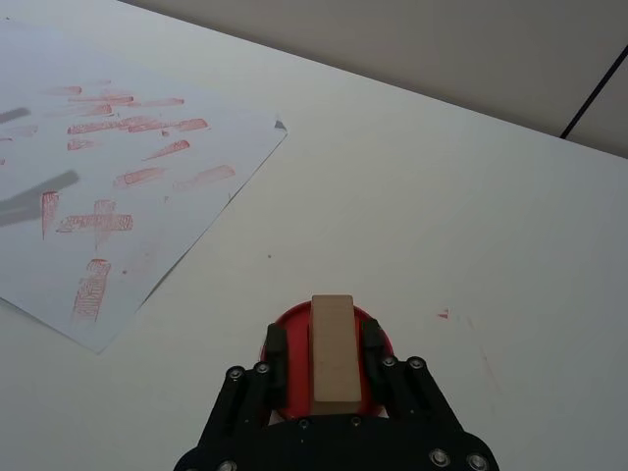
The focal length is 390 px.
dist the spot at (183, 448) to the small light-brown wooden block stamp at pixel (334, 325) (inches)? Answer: 3.3 in
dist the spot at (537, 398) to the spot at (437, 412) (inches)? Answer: 4.1 in
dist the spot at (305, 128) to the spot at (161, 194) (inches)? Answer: 4.8 in
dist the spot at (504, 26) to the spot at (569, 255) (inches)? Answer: 7.0 in
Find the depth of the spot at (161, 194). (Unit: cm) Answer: 25.0 cm
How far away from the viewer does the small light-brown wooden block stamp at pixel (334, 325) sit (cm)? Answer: 15.8 cm
